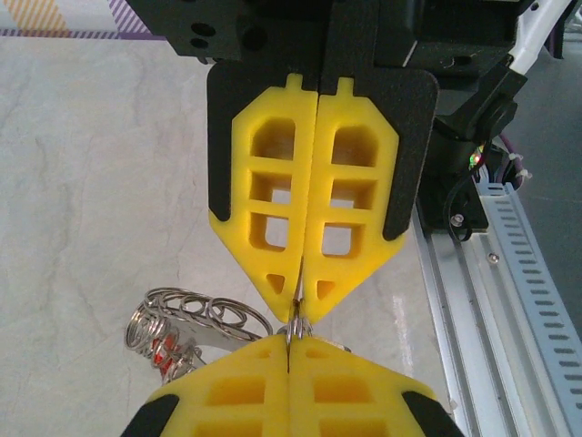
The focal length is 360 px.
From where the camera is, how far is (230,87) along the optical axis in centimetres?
8.3

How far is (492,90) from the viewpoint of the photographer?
30.0 cm

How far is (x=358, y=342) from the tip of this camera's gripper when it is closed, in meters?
0.243

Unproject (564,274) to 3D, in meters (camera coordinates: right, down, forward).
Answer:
(0.280, 0.055, 0.355)

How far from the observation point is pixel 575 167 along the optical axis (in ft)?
1.432

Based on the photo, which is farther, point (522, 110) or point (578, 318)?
point (522, 110)

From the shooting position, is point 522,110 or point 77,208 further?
point 522,110

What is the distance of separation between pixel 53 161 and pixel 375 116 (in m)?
0.467

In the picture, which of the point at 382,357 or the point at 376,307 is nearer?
the point at 382,357

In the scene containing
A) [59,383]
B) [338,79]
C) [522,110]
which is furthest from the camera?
[522,110]

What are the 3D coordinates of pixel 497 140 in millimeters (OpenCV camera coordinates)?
(275, -102, 459)

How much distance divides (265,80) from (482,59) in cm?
5.9

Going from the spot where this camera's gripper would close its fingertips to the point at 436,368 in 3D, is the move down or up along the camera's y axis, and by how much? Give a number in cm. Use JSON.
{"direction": "down", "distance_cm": 9.2}

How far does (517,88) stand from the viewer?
311 millimetres

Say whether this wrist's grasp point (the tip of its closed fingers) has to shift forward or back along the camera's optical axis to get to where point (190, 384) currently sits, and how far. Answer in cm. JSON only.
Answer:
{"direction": "back", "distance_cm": 2.7}

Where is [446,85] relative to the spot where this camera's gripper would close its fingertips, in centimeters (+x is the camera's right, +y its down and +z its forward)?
(4.9, -7.7, 1.7)

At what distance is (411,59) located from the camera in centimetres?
7.8

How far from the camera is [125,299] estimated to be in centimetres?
33.4

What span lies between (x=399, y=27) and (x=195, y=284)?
0.310 m

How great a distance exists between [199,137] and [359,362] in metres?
0.428

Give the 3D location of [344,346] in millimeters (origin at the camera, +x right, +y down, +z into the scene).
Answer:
(51, 111, 312)

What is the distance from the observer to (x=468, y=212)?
38.3cm

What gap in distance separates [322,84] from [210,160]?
32 mm

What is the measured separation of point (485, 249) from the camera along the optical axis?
0.371 metres

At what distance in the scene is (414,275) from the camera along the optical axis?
0.354 m

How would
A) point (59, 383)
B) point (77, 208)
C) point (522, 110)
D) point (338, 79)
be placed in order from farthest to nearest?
1. point (522, 110)
2. point (77, 208)
3. point (59, 383)
4. point (338, 79)

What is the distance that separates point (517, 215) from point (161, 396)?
43.9 centimetres
